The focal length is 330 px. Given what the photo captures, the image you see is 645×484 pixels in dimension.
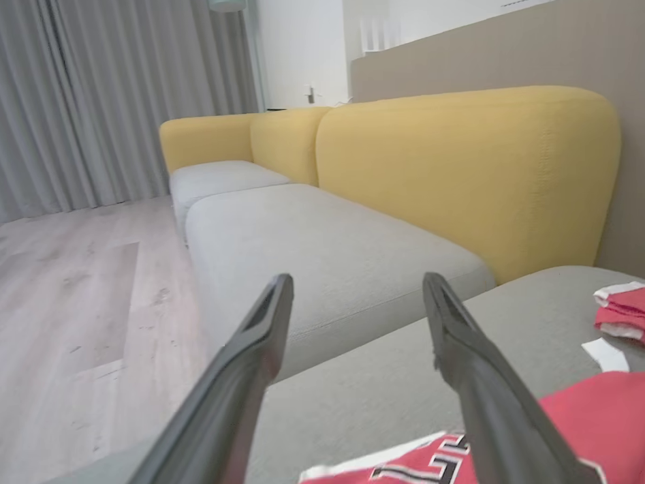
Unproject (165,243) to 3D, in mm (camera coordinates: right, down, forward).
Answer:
(-907, 13, 2016)

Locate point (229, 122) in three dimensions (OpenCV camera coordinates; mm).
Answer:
(-680, -884, 2573)

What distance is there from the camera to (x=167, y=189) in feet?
11.05

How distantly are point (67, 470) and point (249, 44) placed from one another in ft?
11.43

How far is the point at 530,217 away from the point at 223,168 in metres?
1.85

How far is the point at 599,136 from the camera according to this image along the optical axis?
631mm

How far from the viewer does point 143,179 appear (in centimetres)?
327.2

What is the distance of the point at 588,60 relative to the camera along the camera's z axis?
0.73 meters

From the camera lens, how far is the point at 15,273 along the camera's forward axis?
1.79m

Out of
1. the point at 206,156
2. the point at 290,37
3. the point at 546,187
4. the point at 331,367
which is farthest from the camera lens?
the point at 206,156

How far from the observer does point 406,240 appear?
765 millimetres

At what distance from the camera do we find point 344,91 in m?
1.84

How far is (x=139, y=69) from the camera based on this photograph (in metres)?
3.04

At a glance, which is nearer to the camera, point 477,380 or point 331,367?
point 477,380

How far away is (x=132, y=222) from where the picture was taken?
251.5 cm

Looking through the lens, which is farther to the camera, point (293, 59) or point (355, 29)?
point (293, 59)

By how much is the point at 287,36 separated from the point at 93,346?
7.379ft

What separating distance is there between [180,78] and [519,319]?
11.608 feet

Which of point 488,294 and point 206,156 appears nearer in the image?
point 488,294

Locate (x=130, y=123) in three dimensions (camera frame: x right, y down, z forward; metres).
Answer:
(-1.692, -1.050, 3.119)

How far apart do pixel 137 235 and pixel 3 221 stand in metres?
1.66

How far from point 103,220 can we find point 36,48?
1468 mm

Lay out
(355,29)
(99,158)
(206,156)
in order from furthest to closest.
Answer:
(99,158), (206,156), (355,29)
